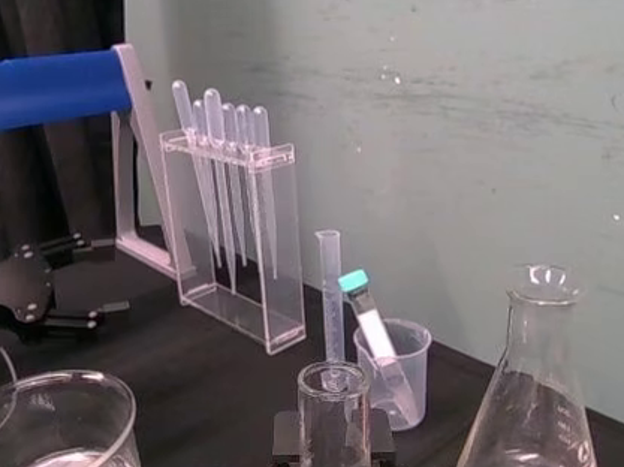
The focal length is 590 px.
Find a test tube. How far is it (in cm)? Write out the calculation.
Location: (335, 415)
Edges: (301, 456), (368, 454)
Size in the image = √((368 − 301)² + (456 − 454)²) = 67 px
Physical size ≈ 1.7 cm
Depth = focal length × physical size ÷ size in the image = 590 × 1.7 ÷ 67 = 15.0 cm
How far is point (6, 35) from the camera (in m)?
1.00
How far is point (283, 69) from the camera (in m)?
1.05
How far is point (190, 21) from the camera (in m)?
1.26
